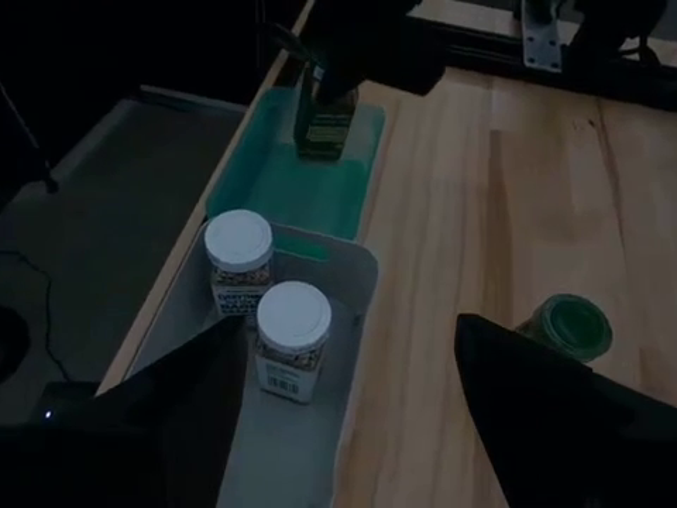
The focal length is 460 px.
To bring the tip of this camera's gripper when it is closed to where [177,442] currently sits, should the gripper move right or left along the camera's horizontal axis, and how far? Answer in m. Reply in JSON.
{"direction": "left", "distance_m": 0.027}

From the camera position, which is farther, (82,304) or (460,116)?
(82,304)

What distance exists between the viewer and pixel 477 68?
63.7 cm

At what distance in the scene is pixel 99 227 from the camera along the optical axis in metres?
1.438

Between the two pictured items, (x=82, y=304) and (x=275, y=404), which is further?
(x=82, y=304)

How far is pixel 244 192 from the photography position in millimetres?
448

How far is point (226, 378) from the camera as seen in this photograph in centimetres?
8.4

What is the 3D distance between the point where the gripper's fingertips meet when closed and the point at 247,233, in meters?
0.209

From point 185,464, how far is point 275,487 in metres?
0.283

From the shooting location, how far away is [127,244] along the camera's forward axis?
1.415 meters

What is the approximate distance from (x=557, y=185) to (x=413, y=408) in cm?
31.7

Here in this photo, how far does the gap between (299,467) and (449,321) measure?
178 mm

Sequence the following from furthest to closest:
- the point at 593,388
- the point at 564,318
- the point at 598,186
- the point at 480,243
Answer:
the point at 598,186
the point at 480,243
the point at 564,318
the point at 593,388

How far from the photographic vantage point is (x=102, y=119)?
5.739 feet

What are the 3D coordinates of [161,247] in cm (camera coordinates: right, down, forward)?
(-56.4, -2.0, 142.3)

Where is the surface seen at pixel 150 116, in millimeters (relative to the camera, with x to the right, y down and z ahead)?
(-752, -548, 1781)

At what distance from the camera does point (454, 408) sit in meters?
0.364

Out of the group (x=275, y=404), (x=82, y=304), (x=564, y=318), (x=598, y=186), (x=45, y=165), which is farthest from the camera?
(x=45, y=165)

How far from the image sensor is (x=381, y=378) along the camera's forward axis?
0.371m

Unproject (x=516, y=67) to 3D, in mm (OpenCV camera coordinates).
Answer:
(239, -251, 627)

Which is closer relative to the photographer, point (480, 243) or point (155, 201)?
point (480, 243)

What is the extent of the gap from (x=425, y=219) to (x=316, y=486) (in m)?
0.273

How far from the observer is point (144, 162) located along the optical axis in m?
1.632

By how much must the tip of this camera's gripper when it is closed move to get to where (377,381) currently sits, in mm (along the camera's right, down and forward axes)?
(27, 83, 260)

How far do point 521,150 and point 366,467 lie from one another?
0.407 m

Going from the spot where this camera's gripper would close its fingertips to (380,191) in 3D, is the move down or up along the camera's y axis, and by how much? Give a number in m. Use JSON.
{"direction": "up", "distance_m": 0.087}

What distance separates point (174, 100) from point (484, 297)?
1763 mm
